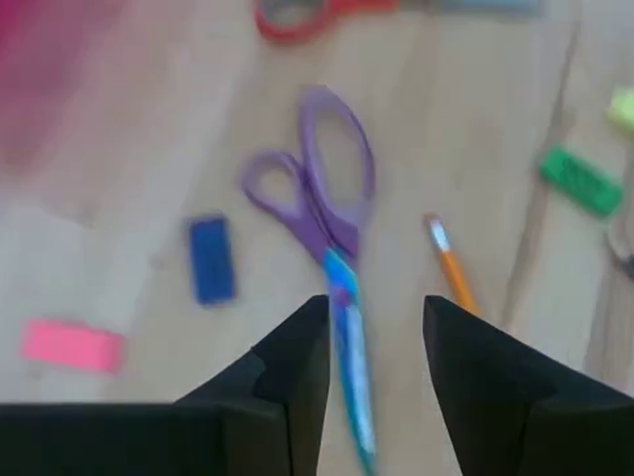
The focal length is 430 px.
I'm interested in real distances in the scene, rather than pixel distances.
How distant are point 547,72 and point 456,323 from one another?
23.5 centimetres

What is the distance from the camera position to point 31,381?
0.23 m

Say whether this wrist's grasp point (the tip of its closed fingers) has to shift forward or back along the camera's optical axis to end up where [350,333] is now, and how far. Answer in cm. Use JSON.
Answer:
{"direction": "forward", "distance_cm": 11.0}

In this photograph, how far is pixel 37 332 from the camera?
0.23 m

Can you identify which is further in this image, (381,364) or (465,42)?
(465,42)

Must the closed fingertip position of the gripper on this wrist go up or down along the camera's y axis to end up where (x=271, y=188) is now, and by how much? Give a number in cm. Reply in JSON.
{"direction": "up", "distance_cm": 4.8}

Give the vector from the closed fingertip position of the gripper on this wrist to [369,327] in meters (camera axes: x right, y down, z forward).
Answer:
(0.012, 0.027, 0.117)

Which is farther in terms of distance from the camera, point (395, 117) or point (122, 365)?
point (395, 117)

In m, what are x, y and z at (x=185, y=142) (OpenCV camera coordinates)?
(-0.078, -0.057, 0.260)

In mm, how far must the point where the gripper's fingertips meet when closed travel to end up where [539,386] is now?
51

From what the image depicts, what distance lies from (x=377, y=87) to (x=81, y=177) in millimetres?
184

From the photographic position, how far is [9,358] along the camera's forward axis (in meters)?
0.24

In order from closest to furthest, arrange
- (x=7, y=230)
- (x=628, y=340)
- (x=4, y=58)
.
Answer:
(x=628, y=340) < (x=7, y=230) < (x=4, y=58)

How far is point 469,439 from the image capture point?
77 millimetres

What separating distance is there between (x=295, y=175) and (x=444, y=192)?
8.5cm

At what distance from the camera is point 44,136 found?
0.27 metres

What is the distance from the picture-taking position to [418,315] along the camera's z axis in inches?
8.87

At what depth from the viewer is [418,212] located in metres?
0.24

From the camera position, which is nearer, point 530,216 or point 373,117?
point 530,216

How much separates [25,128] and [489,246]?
28.5 centimetres

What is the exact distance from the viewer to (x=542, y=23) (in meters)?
0.26

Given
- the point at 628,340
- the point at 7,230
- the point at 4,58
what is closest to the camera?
the point at 628,340

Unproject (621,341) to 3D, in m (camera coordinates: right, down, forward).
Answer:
(0.160, 0.055, 0.214)

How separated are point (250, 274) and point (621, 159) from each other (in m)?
0.22

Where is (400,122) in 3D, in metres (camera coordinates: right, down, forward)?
(0.050, -0.069, 0.253)

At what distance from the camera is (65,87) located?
275mm

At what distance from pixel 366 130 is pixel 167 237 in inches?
5.14
